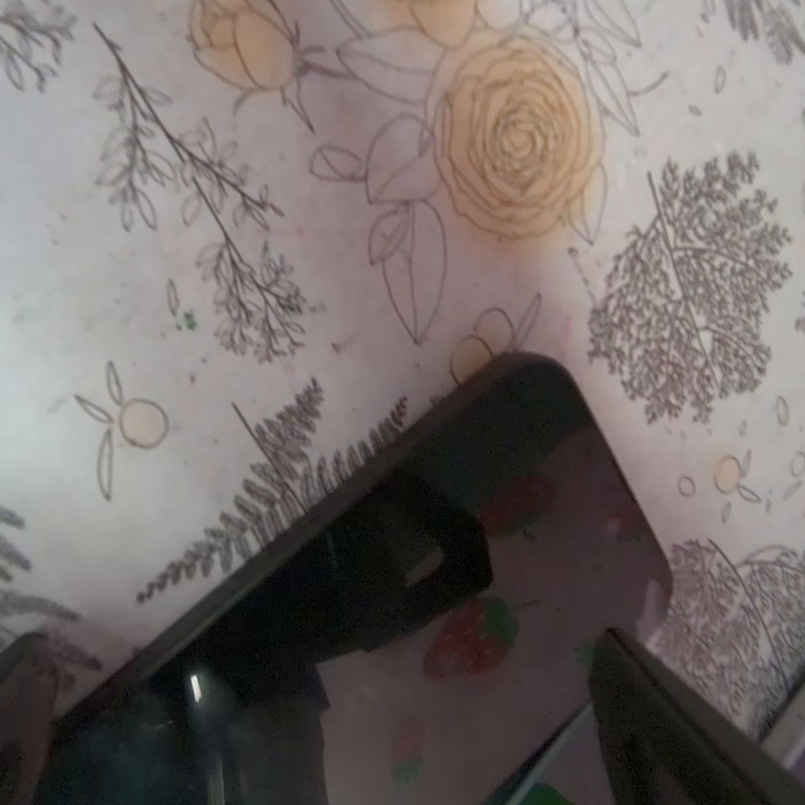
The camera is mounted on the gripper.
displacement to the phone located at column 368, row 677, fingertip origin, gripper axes Right: 1.0 cm; down: 1.6 cm; forward: 0.9 cm.
